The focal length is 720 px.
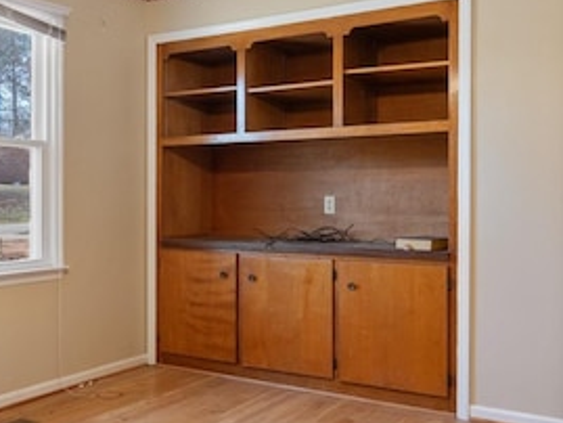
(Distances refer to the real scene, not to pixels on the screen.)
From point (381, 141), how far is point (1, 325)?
2.46 m

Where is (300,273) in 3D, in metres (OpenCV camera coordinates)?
(0.09, 0.35, 4.21)

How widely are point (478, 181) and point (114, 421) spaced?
7.11 ft

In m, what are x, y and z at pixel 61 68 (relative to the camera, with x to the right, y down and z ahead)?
(-1.25, -0.82, 3.95)

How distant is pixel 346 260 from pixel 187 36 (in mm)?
1757

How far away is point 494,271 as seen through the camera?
376 cm

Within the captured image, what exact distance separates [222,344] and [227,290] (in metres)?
0.34

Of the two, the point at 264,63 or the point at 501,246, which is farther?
the point at 264,63

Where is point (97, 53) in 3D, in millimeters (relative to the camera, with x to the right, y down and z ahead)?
(-1120, -959, 4248)

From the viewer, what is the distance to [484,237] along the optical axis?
378cm

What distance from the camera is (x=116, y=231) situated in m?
4.44

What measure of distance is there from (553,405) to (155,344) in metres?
2.34

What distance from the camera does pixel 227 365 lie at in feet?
14.7

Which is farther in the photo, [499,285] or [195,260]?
[195,260]

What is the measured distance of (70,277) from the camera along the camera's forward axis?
405 cm

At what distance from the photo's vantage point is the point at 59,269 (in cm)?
395

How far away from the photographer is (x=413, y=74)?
4.17 meters

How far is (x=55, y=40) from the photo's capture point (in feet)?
12.8

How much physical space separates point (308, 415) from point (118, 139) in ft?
6.58

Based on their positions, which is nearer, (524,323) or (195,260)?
(524,323)

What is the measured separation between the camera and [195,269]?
4.56 m
